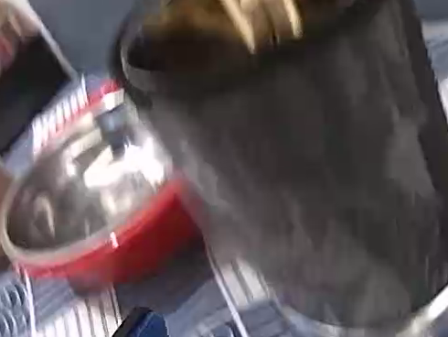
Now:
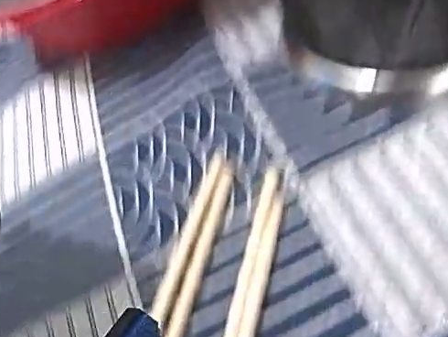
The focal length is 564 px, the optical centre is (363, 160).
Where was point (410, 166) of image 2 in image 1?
out of view
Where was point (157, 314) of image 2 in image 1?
out of view
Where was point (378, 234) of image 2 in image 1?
out of view
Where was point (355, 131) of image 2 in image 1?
out of view
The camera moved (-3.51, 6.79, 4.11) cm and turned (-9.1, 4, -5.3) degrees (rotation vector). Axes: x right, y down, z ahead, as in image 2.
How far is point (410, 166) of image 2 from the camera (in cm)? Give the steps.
Match in image 1: out of view, so can't triangulate
Depth ≈ 20.2 cm
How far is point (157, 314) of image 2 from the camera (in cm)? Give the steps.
Match in image 1: out of view, so can't triangulate
Depth ≈ 18.3 cm
